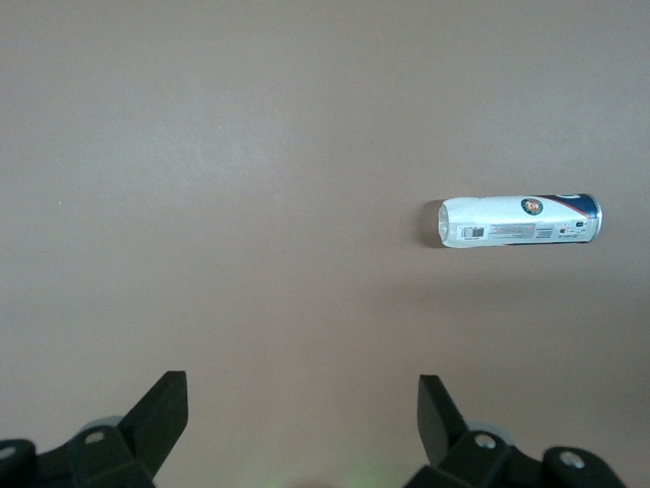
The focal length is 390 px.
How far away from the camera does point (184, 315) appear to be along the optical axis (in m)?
0.654

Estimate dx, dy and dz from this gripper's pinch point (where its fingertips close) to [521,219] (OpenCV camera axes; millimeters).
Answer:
(283, -103, 388)

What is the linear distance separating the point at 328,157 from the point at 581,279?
1.493 feet

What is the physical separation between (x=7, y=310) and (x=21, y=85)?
364mm

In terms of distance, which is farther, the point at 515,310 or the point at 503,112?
the point at 515,310

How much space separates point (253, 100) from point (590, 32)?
510 millimetres

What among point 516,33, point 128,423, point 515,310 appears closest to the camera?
point 128,423

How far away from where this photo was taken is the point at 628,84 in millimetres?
588

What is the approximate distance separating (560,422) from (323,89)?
0.682 metres

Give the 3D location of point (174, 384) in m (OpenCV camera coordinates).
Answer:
(-0.055, 0.048, 0.139)

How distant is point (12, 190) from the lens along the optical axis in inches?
24.57

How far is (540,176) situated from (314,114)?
0.365 meters

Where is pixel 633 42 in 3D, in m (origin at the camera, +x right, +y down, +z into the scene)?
(0.450, -0.304, 0.578)

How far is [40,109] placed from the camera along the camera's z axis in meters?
0.604

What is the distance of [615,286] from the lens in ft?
2.091

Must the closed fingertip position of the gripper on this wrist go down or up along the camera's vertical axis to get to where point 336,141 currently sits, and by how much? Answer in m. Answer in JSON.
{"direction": "up", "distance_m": 0.226}

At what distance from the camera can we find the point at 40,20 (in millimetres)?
583

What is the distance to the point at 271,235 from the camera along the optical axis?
631 millimetres

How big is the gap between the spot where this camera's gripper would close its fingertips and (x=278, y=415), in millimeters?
568

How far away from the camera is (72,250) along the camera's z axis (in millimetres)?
639

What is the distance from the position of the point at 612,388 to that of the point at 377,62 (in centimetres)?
66.5

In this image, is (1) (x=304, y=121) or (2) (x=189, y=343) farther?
(2) (x=189, y=343)

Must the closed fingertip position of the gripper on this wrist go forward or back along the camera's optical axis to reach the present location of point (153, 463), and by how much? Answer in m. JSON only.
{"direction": "back", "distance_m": 0.044}

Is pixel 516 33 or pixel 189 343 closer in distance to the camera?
pixel 516 33

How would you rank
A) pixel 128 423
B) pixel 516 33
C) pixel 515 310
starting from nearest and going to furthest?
pixel 128 423, pixel 516 33, pixel 515 310

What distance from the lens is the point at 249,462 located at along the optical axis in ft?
2.279

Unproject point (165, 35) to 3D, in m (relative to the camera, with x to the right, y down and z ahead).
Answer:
(-0.244, -0.319, 0.585)
